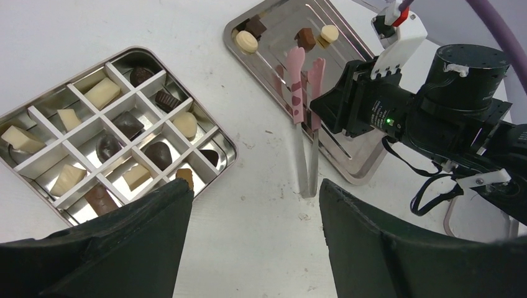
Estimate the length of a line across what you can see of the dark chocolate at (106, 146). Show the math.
True size ≈ 2.8 cm
Opposite edges: (96, 154), (116, 139)
Size in the image = √((116 − 96)² + (154 − 139)²) = 25 px
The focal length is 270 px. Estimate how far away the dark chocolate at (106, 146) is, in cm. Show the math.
Depth = focal length × true size ÷ size in the image = 270 × 2.8 ÷ 25 = 30.2 cm
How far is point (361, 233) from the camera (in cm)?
8.5
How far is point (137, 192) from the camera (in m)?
0.297
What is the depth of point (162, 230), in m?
0.107
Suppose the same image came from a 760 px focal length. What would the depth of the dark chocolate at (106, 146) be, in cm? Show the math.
Depth = focal length × true size ÷ size in the image = 760 × 2.8 ÷ 25 = 85.1 cm
